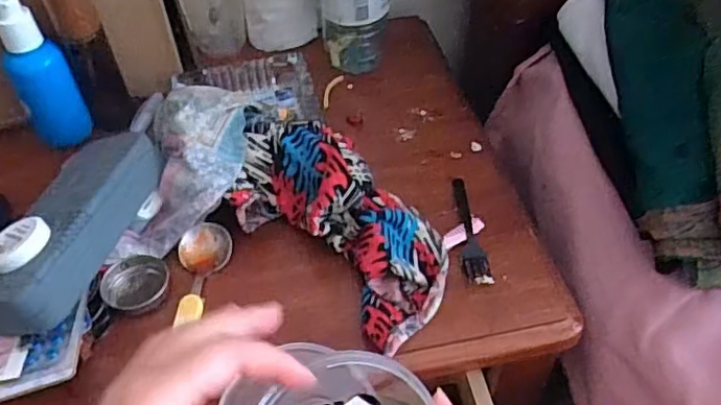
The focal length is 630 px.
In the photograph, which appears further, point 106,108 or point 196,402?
point 106,108

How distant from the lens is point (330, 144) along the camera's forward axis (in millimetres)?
445

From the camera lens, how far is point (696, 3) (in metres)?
0.483

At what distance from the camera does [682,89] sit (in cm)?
45.4

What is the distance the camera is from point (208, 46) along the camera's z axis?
638mm

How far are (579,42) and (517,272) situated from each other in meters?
0.218

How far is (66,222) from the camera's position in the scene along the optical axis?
39.9 cm

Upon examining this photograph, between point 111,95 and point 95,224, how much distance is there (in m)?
0.195

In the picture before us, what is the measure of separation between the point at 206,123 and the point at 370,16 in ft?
0.640

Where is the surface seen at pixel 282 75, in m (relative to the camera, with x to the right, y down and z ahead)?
(-0.072, -0.117, 0.579)

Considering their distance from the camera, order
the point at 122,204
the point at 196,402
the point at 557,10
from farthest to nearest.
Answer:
the point at 557,10
the point at 122,204
the point at 196,402

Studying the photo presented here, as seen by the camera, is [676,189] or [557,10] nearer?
[676,189]

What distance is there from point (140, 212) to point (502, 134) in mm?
366

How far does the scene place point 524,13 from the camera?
566 mm

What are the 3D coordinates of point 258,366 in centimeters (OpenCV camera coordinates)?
(-4.4, 7.1, 27.0)

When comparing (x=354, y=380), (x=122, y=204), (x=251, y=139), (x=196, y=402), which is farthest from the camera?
(x=251, y=139)

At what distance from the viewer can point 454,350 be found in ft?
1.375

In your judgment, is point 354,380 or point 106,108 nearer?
point 354,380

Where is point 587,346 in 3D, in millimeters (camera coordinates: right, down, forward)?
(180, 114, 498)

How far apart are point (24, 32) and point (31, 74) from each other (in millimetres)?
35

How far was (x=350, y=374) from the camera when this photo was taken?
0.380 metres

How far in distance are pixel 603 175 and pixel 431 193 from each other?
0.137m

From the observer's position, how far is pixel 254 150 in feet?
1.527
